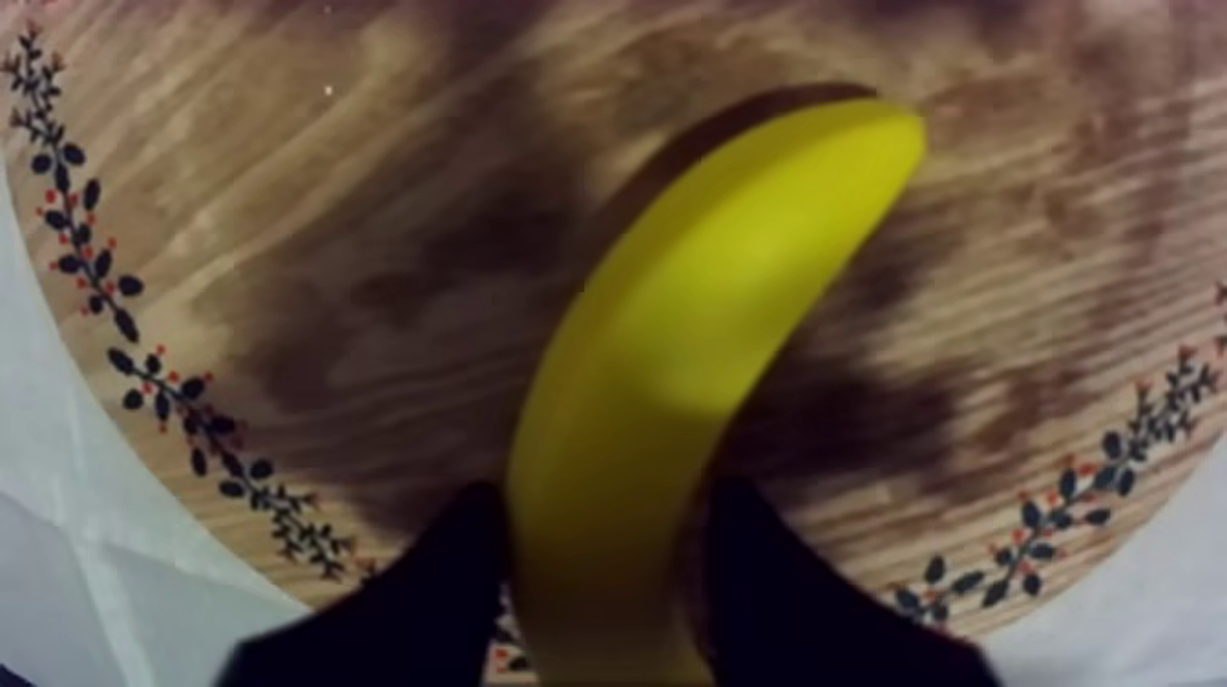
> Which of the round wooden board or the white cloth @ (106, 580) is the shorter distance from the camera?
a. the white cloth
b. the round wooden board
b
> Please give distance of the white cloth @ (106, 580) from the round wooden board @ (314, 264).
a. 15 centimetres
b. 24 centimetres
a
